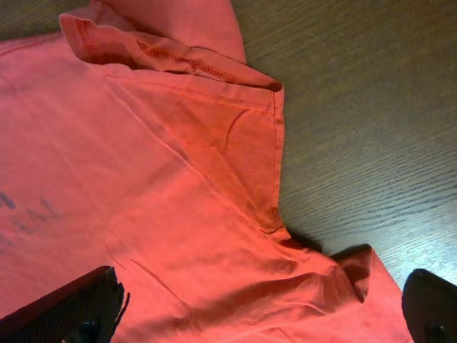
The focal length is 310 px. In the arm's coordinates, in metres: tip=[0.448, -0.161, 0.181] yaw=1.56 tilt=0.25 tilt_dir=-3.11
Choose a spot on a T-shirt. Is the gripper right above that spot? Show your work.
T-shirt: pixel (121, 114)
Going straight down, the gripper lands at: (264, 172)
Error right in the image ≈ -0.127 m
Error up in the image ≈ 0.052 m
Image right, in the arm's axes = (cos(yaw), sin(yaw)) = (cos(1.56), sin(1.56)) = (0.011, 1.000)
Image up, in the arm's axes = (-sin(yaw), cos(yaw)) = (-1.000, 0.011)
Move = error right × image right + error up × image up = -0.127 × (0.011, 1.000) + 0.052 × (-1.000, 0.011) = (-0.053, -0.126) m
Goal = tip + move = (0.448, -0.161) + (-0.053, -0.126) = (0.395, -0.287) m
Distance to move = √((-0.053)² + (-0.126)²) = 0.137 m
Lined up (within 0.02 m)? 0.137 ≥ 0.02, so no
